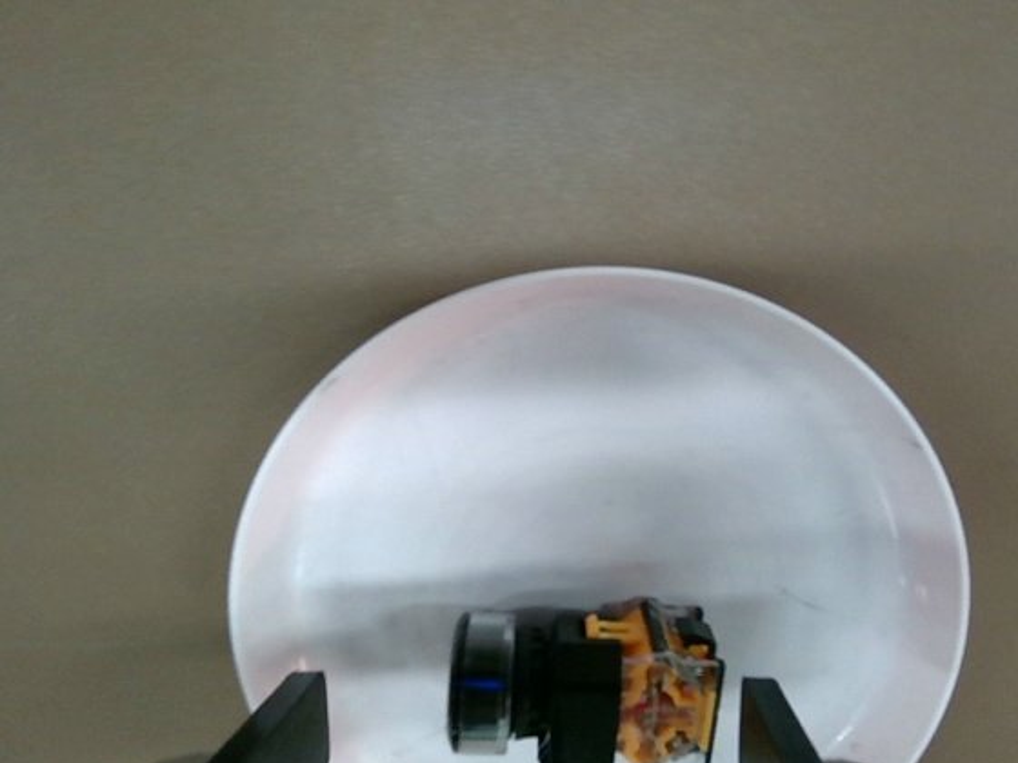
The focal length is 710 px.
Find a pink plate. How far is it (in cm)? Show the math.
Position in the image: (600, 418)
Endpoints: (229, 569), (969, 569)
Size in the image = 969 − 229 = 740 px
Physical size ≈ 17.9 cm
Distance = focal length × physical size ÷ size in the image = 710 × 17.9 ÷ 740 = 17.2 cm
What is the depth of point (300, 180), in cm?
16.6
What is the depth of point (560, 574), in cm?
19.3
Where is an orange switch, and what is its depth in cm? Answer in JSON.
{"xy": [582, 698], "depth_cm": 16.9}
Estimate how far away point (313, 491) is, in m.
0.178
